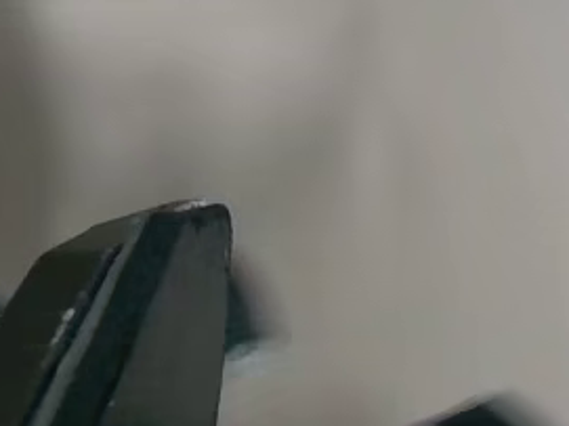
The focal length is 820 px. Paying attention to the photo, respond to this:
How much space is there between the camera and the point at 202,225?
0.092m

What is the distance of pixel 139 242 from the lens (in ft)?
0.261

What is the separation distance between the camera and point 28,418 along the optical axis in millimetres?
63

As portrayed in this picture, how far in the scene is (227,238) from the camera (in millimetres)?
102
